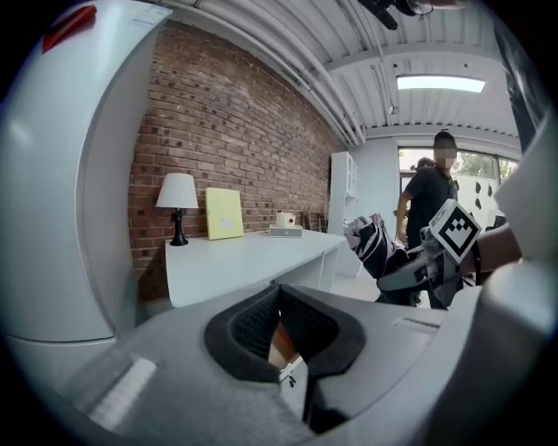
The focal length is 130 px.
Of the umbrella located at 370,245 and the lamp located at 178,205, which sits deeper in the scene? the lamp
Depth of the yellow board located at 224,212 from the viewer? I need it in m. ~0.810 m
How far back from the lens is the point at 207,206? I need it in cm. ~74.0 cm
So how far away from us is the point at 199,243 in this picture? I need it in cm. ~66.0 cm
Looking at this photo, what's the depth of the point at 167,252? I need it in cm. ~48.5 cm
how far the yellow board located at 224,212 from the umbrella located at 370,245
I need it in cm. ~79.8 cm
